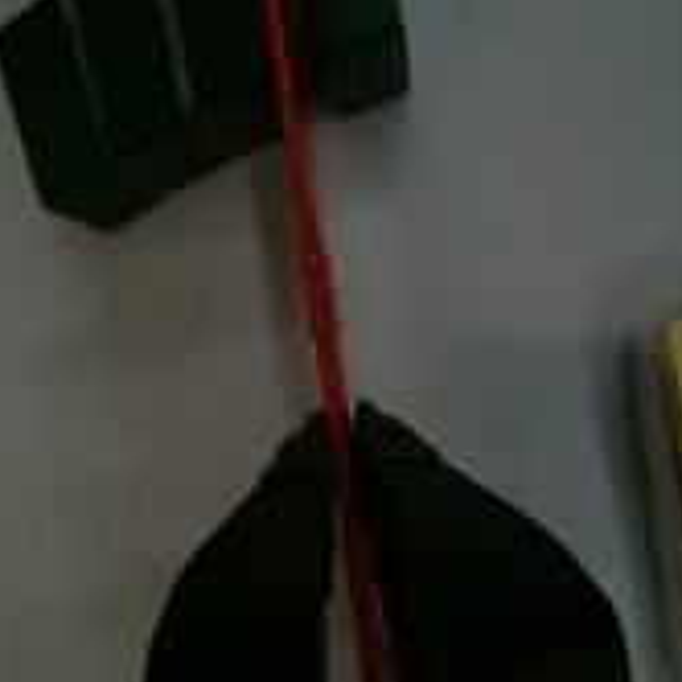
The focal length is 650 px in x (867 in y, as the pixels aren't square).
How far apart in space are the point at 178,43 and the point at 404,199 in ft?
0.214

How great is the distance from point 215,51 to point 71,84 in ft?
0.116

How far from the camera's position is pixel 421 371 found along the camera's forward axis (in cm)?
17.4

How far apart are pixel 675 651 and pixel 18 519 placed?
0.184 metres

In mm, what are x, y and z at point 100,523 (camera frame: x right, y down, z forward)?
(-71, 41, 187)

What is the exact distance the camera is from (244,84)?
14.6cm

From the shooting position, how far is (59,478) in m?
0.189

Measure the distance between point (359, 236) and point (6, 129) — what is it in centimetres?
11.3

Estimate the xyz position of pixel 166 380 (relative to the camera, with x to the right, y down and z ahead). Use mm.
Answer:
(-51, 9, 185)

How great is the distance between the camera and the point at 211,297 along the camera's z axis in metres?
0.184

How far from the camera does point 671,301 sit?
0.166 m

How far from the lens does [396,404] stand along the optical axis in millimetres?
175

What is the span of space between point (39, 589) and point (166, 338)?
0.230 feet

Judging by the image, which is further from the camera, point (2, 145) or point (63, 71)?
point (2, 145)

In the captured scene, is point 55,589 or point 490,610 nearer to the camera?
point 490,610

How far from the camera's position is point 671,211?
0.167 meters

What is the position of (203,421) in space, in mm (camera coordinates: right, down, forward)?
(-39, 17, 183)

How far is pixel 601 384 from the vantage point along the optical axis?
16.8 cm

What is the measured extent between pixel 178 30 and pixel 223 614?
0.355ft

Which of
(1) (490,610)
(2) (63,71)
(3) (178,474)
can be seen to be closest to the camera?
(1) (490,610)

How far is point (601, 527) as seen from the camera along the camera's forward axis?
167 millimetres

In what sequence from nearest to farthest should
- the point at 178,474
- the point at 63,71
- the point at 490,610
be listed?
the point at 490,610 < the point at 63,71 < the point at 178,474

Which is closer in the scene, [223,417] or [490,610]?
[490,610]
